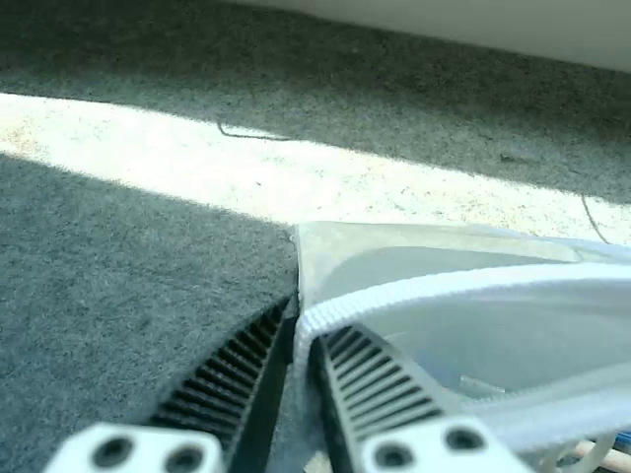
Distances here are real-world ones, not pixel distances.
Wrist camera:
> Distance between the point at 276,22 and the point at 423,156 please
Around 0.207 m.
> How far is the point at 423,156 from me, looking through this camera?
Around 0.368 m.
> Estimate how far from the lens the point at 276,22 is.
Around 0.440 m.
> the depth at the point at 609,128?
Around 0.390 m.
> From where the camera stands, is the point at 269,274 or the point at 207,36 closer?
The point at 269,274.
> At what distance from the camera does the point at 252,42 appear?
Around 0.426 m.
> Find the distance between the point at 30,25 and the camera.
Around 0.431 m.
